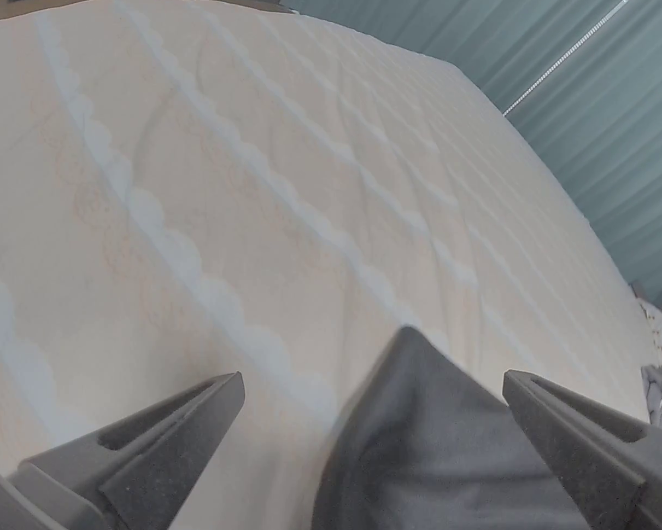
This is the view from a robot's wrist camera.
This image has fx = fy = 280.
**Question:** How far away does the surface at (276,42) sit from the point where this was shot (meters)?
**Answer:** 0.254 m.

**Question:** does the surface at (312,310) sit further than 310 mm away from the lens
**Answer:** no

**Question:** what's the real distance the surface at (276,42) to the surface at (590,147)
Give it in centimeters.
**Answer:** The distance is about 153.9 cm.

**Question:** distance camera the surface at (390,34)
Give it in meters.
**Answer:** Close to 1.249 m.

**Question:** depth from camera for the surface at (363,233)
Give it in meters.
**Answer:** Approximately 0.184 m.

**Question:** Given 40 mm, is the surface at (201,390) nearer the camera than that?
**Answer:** no

